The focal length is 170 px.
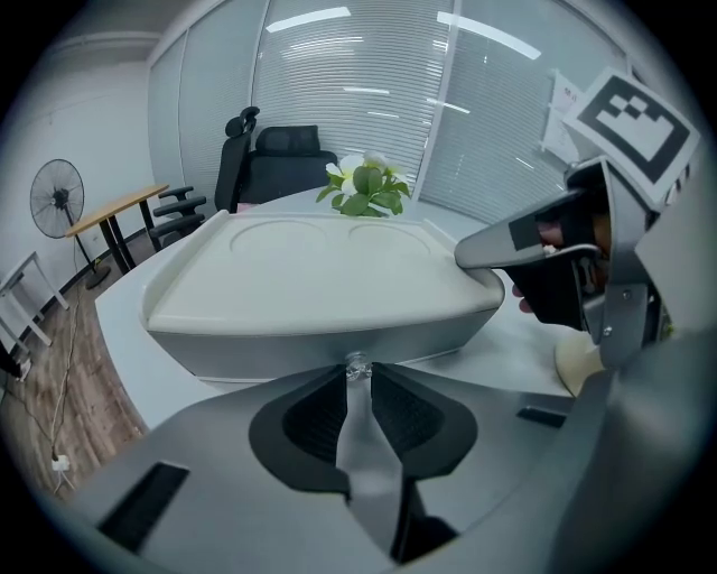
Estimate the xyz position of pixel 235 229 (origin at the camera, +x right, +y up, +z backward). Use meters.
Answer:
(-0.113, 0.051, -0.133)

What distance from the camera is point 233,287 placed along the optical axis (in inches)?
3.27

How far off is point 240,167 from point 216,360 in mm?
970

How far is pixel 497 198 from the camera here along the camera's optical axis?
64.8cm

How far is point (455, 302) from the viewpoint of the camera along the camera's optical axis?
4.06 inches

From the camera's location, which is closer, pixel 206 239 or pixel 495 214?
pixel 206 239

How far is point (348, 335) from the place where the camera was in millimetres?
93

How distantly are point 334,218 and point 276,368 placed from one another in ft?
0.506

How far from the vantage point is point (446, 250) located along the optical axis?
0.533 feet

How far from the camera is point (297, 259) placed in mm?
112

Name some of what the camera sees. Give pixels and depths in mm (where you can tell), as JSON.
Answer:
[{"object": "drawer", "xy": [259, 350], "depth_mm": 79}, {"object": "small clear knob", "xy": [356, 364]}]

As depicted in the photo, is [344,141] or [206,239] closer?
[206,239]

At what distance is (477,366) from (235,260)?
0.765 feet

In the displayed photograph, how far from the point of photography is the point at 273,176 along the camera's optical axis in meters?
0.717

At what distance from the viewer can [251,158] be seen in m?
0.687

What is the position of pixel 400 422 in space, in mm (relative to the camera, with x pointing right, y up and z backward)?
(22, -71, -71)

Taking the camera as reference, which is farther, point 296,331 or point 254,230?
point 254,230

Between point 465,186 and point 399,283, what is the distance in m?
0.893
